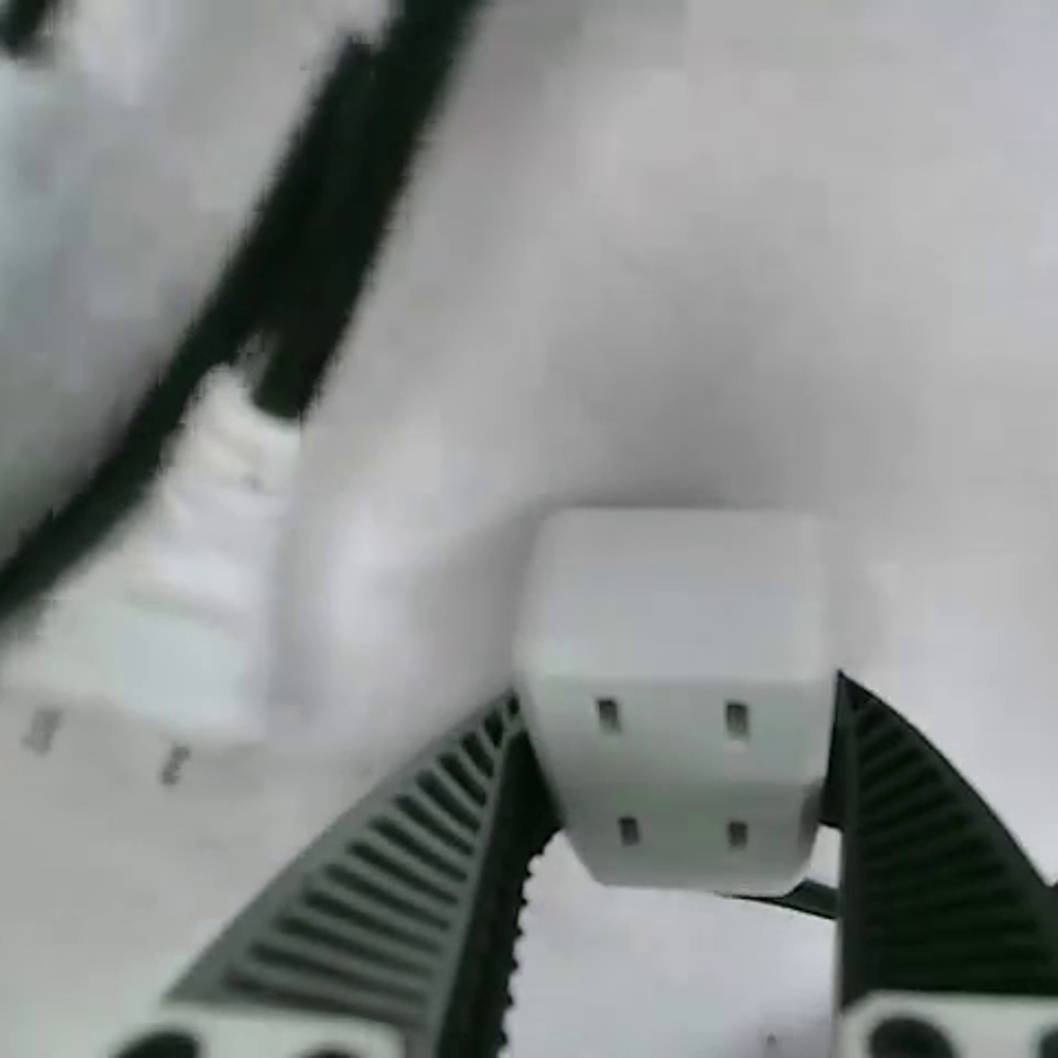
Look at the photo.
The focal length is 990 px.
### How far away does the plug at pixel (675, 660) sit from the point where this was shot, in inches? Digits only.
3.6

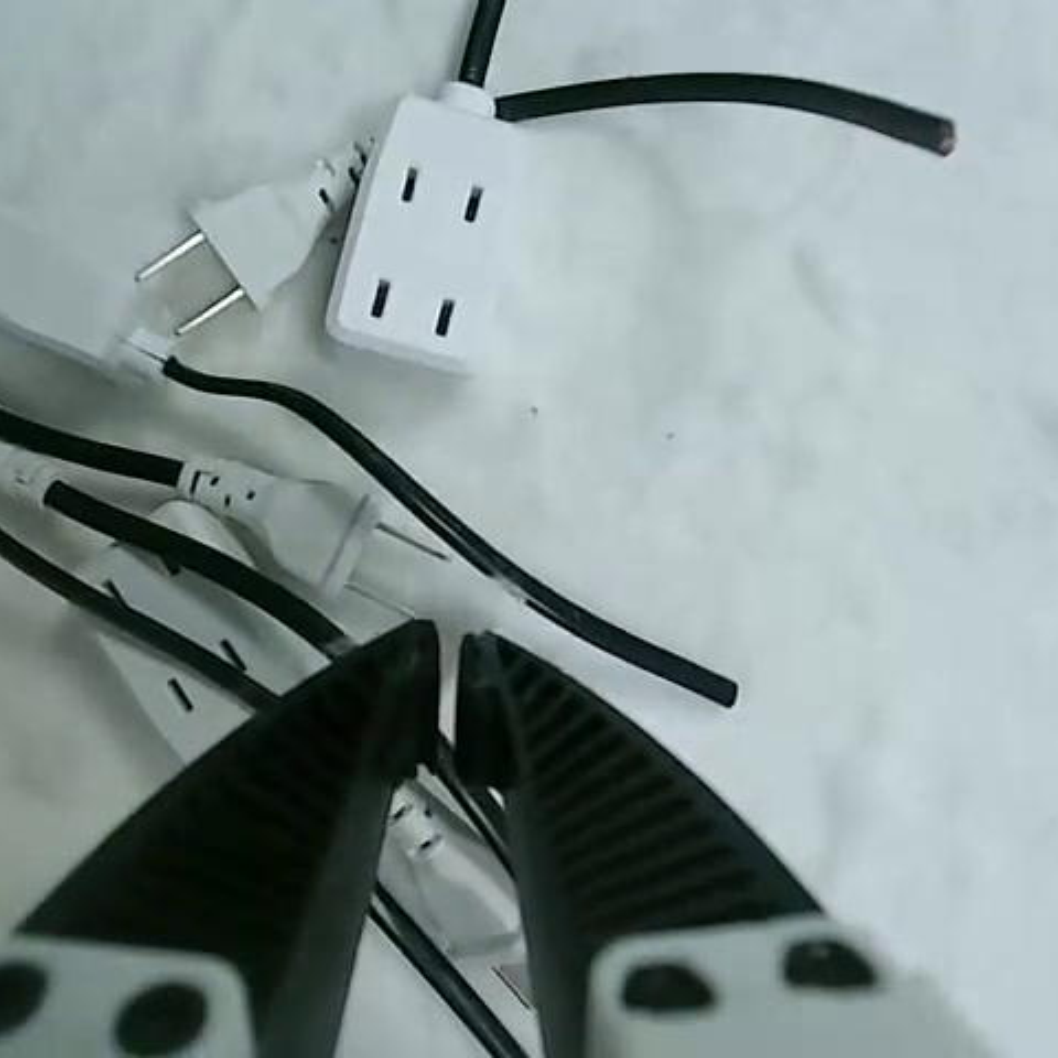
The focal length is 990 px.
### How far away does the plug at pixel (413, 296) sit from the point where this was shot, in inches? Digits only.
7.0

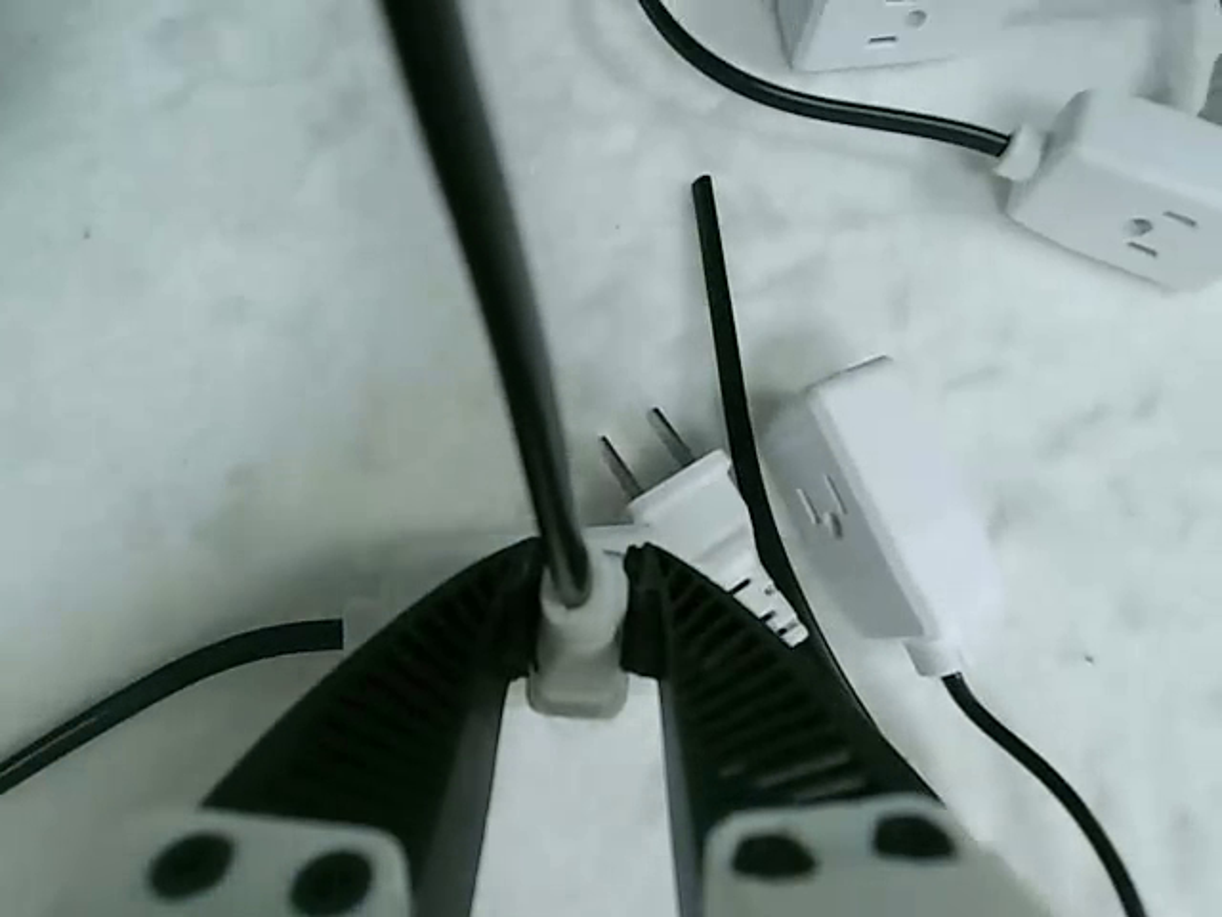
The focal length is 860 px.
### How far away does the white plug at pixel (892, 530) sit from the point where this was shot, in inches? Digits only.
5.7

